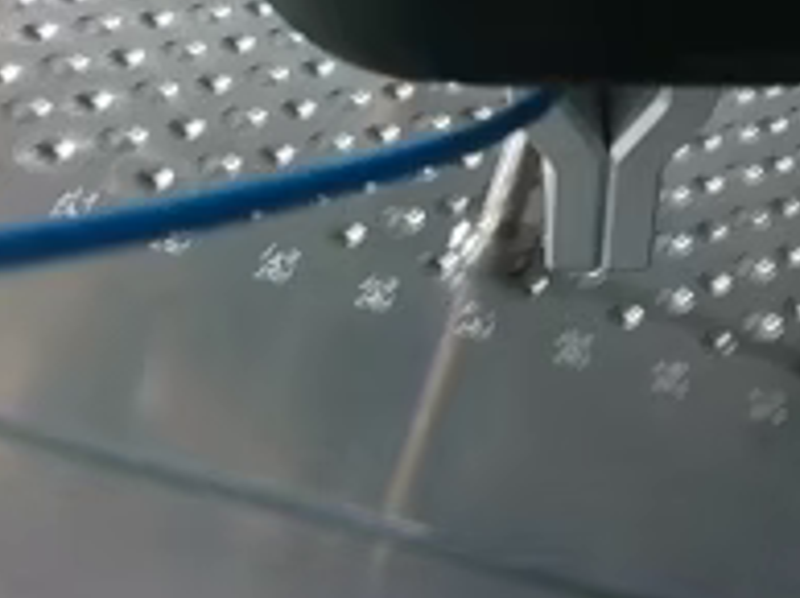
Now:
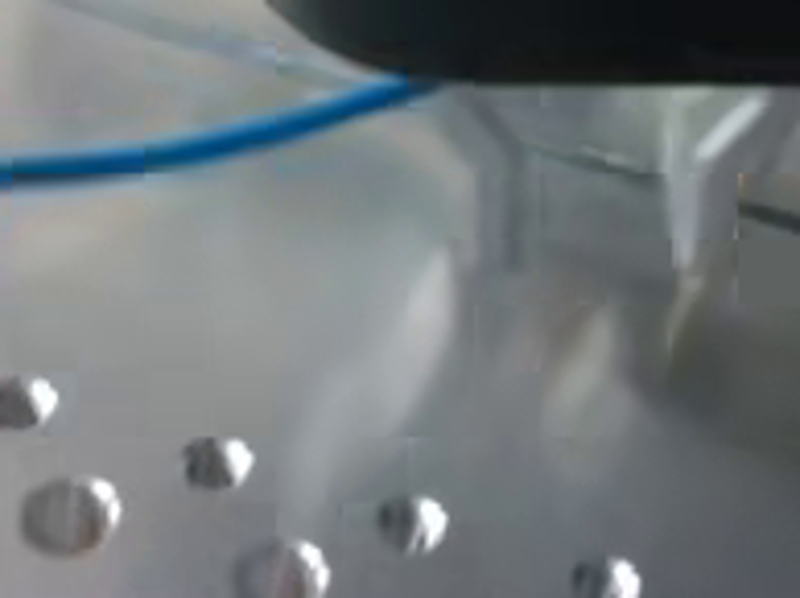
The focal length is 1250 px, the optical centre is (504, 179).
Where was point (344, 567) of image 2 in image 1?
out of view
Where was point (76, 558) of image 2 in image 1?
out of view
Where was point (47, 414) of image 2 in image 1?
out of view
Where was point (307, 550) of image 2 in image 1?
out of view
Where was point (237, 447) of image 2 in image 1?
out of view
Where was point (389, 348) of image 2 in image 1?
out of view
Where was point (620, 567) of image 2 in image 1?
out of view
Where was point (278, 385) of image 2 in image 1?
out of view
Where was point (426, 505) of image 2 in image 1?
out of view
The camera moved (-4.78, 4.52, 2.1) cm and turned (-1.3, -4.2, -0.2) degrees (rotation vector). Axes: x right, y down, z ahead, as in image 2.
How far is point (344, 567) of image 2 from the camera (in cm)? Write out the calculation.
In image 1: out of view, so can't triangulate
Depth by eye: about 11.7 cm
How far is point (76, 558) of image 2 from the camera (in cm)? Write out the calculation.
In image 1: out of view, so can't triangulate
Depth by eye: about 11.1 cm
